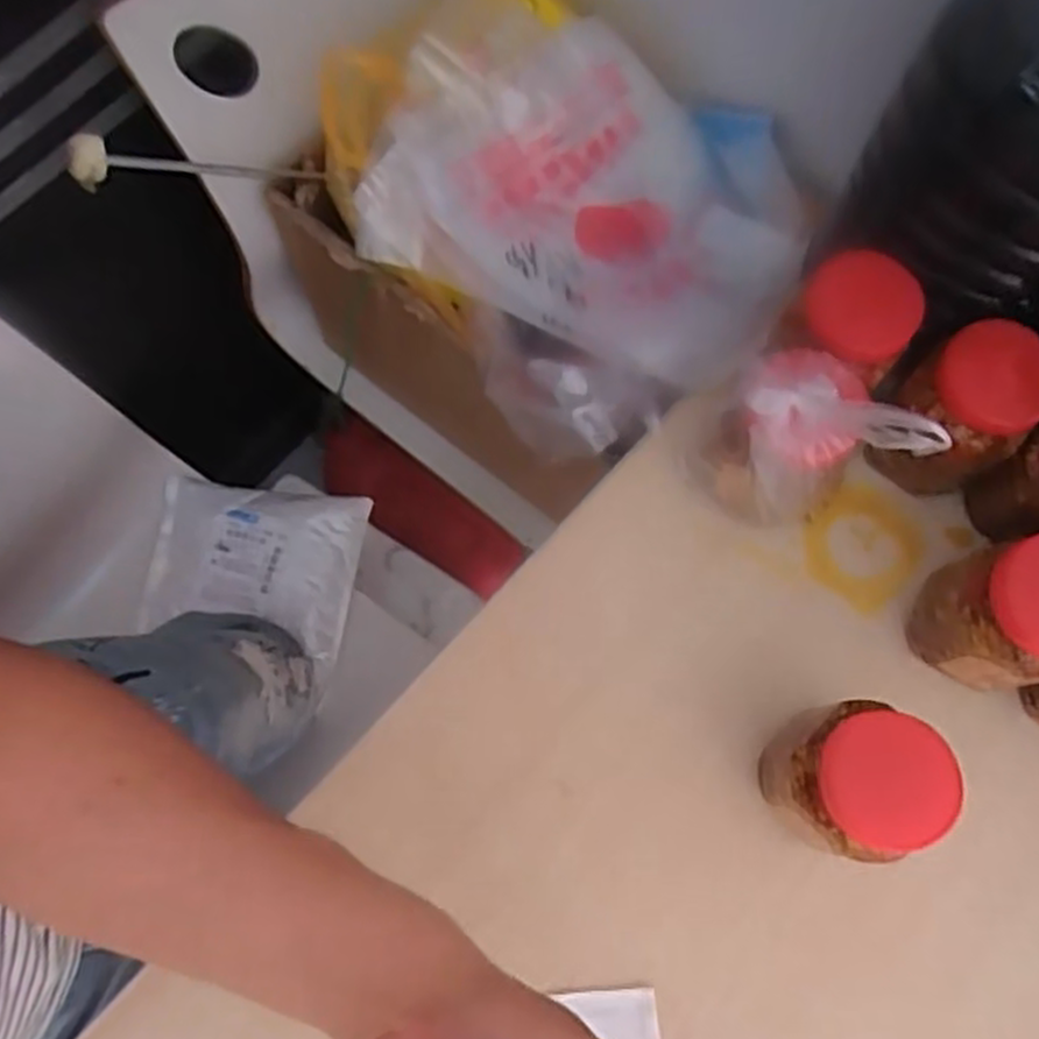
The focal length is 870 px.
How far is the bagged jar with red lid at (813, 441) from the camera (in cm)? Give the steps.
Edge pixels: (776, 351), (934, 455)
Physical size ≈ 11.6 cm
Apparent size = sqrt((934 - 776)^2 + (455 - 351)^2) = 189 px
Distance from the camera = focal length * physical size / apparent size = 870 * 11.6 / 189 = 53.4 cm
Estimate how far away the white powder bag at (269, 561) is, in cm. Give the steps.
Edge pixels: (155, 544), (353, 584)
Physical size ≈ 21.2 cm
Apparent size = sqrt((353 - 155)^2 + (584 - 544)^2) = 202 px
Distance from the camera = focal length * physical size / apparent size = 870 * 21.2 / 202 = 91.3 cm
